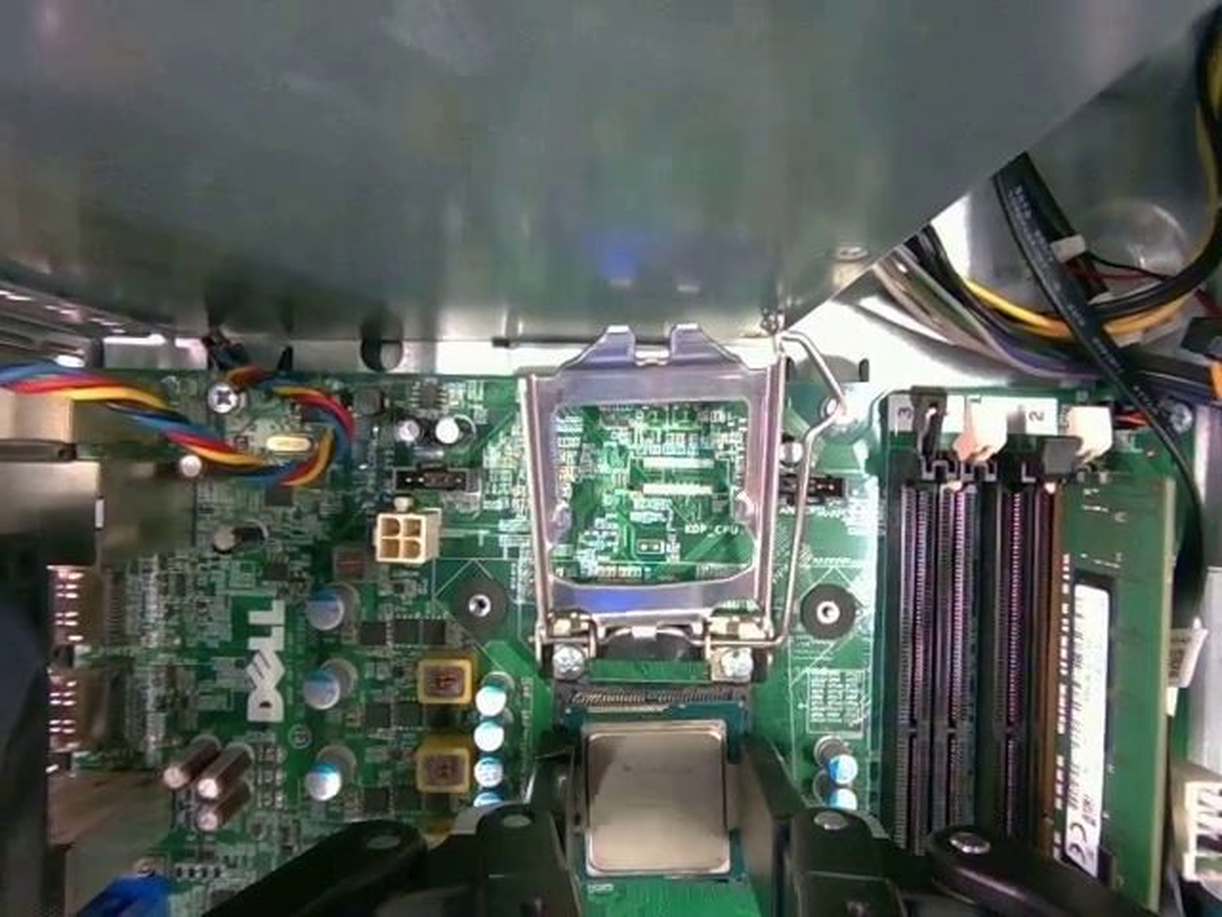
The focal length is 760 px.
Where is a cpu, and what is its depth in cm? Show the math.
Location: (655, 801)
Edge pixels: (653, 720), (656, 875)
Span in the image = sqrt((656 - 653)^2 + (875 - 720)^2) = 155 px
Actual span: about 3.2 cm
Depth = focal length * actual span / span in the image = 760 * 3.2 / 155 = 15.7 cm
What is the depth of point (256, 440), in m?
0.162
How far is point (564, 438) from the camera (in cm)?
16.2
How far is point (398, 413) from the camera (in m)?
0.161
